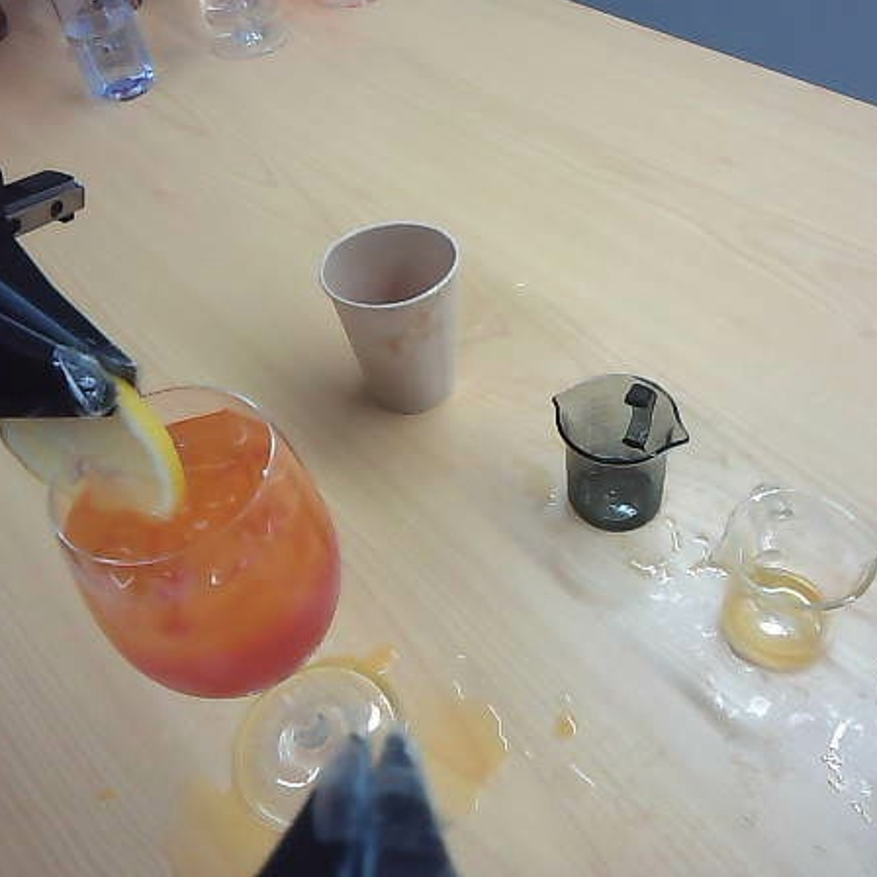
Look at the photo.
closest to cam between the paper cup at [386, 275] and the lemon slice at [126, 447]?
The lemon slice.
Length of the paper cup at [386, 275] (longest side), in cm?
10.8 centimeters.
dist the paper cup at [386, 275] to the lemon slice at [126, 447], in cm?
28.3 centimeters.
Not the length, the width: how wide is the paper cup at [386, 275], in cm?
6.4 centimeters.
